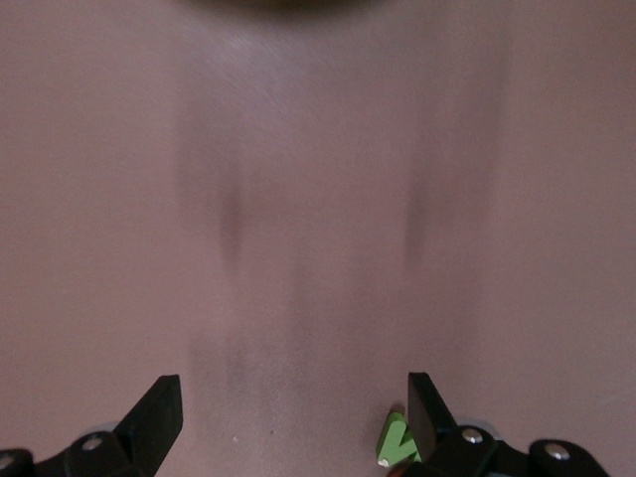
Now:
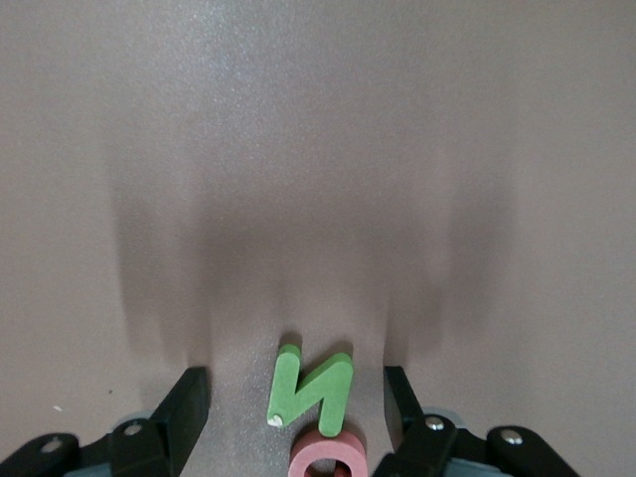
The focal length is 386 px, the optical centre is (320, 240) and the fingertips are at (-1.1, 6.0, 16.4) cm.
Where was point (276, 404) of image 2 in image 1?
[385, 453]
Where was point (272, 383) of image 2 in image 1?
[383, 440]
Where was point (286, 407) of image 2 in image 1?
[392, 454]
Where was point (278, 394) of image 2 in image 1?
[387, 447]
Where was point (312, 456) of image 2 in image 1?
out of view
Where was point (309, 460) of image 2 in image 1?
out of view
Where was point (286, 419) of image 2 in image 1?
[391, 461]
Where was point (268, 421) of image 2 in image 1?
[378, 462]
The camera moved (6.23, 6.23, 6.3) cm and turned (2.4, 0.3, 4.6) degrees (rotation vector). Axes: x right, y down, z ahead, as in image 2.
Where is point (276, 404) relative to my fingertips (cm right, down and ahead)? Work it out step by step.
Match in image 1: (385, 453)
Lens distortion: small
Without the rotation = (385, 453) rotated by (-2.4, -0.3, -4.6) degrees = (402, 468)
Parallax in x = 402 - 276 = 126 px
Pixels from centre = 402 - 320 = 82 px
Depth = (focal length * move right - pixels from centre * move ahead) / parallax = (386 * 6.23 - 82 * 6.3) / 126 = (2404.78 - 516.6) / 126 = 1888.18 / 126 = 15.0 cm
Right of the camera = (x - centre x) * depth / focal length = (276 - 320) * 15.0 / 386 = -1.7 cm
Down from the camera = (y - centre y) * depth / focal length = (404 - 240) * 15.0 / 386 = 6.4 cm
From the fingertips = (right, down, depth) - fingertips = (-1.7, 6.4, 15.0) - (-1.1, 6.0, 16.4) = (-0.6, 0.4, -1.4) cm
Between the fingers? yes
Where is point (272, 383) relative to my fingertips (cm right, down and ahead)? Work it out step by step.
Match in image 1: (383, 440)
Lens distortion: small
Without the rotation = (383, 440) rotated by (-2.4, -0.3, -4.6) degrees = (399, 455)
Parallax in x = 399 - 272 = 127 px
Pixels from centre = 399 - 320 = 79 px
Depth = (focal length * move right - pixels from centre * move ahead) / parallax = (386 * 6.23 - 79 * 6.3) / 127 = (2404.78 - 497.7) / 127 = 1907.08 / 127 = 15.0 cm
Right of the camera = (x - centre x) * depth / focal length = (272 - 320) * 15.0 / 386 = -1.9 cm
Down from the camera = (y - centre y) * depth / focal length = (383 - 240) * 15.0 / 386 = 5.6 cm
From the fingertips = (right, down, depth) - fingertips = (-1.9, 5.6, 15.0) - (-1.1, 6.0, 16.4) = (-0.8, -0.4, -1.4) cm
Between the fingers? yes
